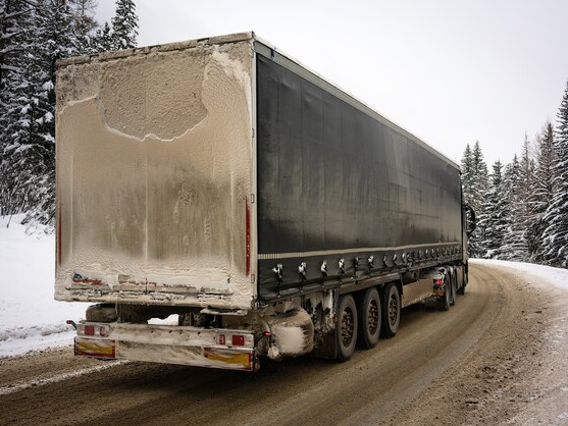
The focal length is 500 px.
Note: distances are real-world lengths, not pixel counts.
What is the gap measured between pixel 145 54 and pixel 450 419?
519 centimetres

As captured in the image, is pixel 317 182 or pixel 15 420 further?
pixel 317 182

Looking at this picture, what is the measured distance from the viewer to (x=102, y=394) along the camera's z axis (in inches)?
233

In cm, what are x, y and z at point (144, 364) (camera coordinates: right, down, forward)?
(-211, 229, 762)

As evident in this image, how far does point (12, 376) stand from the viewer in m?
6.53

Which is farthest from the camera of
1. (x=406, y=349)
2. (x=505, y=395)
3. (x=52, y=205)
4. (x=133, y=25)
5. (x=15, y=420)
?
(x=133, y=25)

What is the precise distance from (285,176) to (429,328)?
623 centimetres

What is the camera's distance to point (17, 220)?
20120mm

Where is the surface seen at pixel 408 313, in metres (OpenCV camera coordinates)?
(3.27, 2.64, 13.25)

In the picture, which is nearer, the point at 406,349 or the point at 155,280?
the point at 155,280

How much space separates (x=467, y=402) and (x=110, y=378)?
448 cm

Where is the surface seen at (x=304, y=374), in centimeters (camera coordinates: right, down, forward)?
(28, 224, 700)

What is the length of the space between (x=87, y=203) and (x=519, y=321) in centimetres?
955

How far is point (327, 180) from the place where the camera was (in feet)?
23.0

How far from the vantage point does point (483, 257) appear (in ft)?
176

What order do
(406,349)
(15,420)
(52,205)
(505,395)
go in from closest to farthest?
(15,420), (505,395), (406,349), (52,205)

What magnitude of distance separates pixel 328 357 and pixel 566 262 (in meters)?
37.4

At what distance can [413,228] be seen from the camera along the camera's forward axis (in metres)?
10.8

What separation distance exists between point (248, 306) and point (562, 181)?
40653 millimetres

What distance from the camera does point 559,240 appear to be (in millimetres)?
39011

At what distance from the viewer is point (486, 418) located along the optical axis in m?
5.16

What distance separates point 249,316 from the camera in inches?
227

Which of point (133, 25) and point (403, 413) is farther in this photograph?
point (133, 25)
